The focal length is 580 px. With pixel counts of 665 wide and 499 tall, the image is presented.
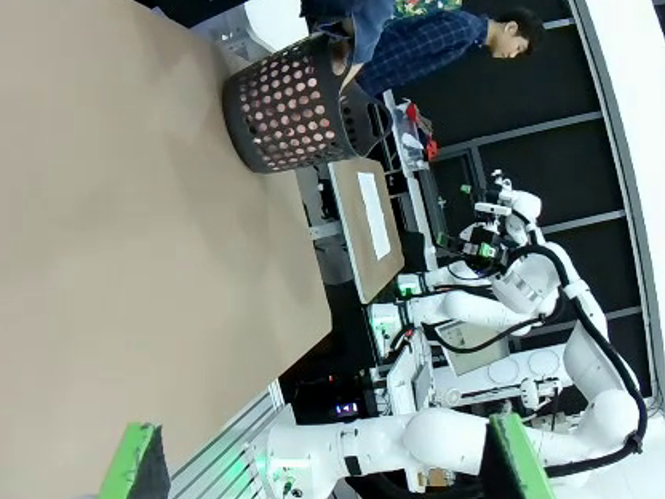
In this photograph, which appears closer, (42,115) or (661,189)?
(42,115)

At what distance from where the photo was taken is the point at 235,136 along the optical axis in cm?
96.6

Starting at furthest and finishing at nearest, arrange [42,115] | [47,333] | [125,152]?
[125,152] → [42,115] → [47,333]

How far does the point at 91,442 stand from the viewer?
48.1 centimetres

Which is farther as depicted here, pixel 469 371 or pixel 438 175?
pixel 438 175

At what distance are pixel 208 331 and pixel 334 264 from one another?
5.588 ft

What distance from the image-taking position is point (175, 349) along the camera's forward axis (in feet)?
2.156

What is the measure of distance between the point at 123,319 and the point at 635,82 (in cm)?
466.5

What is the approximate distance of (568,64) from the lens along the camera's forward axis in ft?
14.885

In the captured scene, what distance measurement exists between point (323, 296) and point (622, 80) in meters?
4.030

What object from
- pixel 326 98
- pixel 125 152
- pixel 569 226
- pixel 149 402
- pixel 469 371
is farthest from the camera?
pixel 569 226

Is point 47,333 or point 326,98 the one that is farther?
point 326,98

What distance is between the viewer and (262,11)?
4.471ft

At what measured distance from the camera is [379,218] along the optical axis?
2.710 metres

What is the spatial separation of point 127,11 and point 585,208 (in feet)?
15.235

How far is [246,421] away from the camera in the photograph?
1.084 meters

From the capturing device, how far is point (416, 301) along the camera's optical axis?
2.234 meters

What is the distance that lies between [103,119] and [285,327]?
1.716ft

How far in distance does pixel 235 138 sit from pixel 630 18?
441.7cm

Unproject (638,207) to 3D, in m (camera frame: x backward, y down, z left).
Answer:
(-4.274, -0.362, -2.492)

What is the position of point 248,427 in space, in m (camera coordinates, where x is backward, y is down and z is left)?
(-1.085, 0.346, 0.163)

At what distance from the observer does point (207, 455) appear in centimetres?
93.1

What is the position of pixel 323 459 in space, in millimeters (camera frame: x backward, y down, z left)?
(-1069, 405, 17)
